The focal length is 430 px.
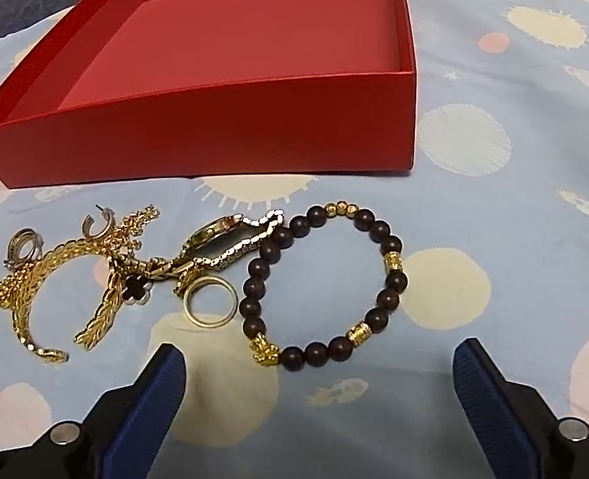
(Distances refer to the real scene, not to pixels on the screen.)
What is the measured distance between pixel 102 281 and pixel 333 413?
111 millimetres

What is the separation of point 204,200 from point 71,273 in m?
0.072

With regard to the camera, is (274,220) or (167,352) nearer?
(167,352)

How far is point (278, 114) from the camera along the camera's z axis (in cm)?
15.4

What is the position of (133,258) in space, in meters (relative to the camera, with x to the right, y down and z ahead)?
(-0.069, 0.008, 0.174)

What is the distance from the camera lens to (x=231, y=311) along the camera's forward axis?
15.3cm

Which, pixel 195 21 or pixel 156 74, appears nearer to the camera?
pixel 156 74

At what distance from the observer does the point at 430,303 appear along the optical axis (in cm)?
14.3

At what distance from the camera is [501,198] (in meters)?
0.162

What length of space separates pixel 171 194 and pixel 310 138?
7.2 cm

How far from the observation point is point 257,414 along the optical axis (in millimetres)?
130

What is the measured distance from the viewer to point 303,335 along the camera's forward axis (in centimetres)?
14.4

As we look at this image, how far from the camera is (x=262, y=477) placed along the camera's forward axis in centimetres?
11.8

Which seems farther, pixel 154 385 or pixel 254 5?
pixel 254 5

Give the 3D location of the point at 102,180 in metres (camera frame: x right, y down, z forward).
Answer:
(-0.100, -0.030, 0.203)

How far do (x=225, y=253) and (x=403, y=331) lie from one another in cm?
7.2

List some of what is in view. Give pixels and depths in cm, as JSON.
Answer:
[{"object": "open red box", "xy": [204, 127], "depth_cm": 16.5}]

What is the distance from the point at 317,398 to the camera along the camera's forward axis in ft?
0.428
